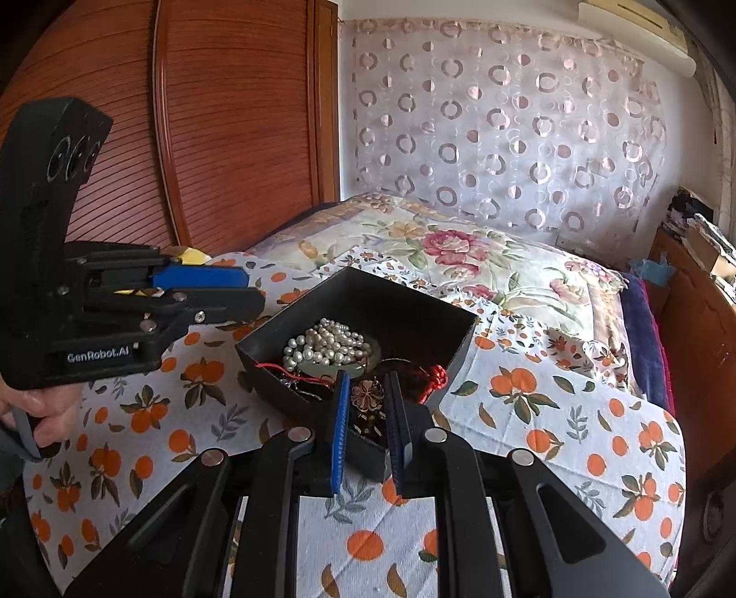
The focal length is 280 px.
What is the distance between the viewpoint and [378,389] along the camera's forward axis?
0.196 metres

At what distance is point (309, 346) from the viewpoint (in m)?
0.217

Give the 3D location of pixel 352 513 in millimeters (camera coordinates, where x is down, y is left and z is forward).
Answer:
(125, 9, 142)

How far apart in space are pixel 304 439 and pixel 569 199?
2043mm

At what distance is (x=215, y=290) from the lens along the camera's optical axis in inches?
4.82

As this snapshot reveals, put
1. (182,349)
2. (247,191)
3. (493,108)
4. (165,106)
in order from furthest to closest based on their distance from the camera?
(493,108) → (247,191) → (165,106) → (182,349)

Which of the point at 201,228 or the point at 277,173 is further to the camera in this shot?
the point at 277,173

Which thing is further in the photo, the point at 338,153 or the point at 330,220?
the point at 338,153

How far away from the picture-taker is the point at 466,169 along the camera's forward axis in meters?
1.689

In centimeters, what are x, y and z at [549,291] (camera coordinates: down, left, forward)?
(-6.2, -60.0, 79.3)

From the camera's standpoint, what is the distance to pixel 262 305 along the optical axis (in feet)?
0.482

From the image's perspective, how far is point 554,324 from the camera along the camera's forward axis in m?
0.669

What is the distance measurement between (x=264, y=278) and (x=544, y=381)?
1.122ft

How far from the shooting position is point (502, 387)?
0.214 metres

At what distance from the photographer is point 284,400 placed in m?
0.172

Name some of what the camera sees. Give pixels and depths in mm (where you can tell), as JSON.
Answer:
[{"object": "wooden wardrobe", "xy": [207, 137], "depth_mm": 691}, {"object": "white pearl necklace", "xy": [324, 345]}, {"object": "black open box", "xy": [368, 299], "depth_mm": 253}, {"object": "brown flower ornament", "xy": [366, 394], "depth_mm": 192}]

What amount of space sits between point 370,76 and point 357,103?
0.259 meters

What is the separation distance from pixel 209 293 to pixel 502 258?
103.2cm
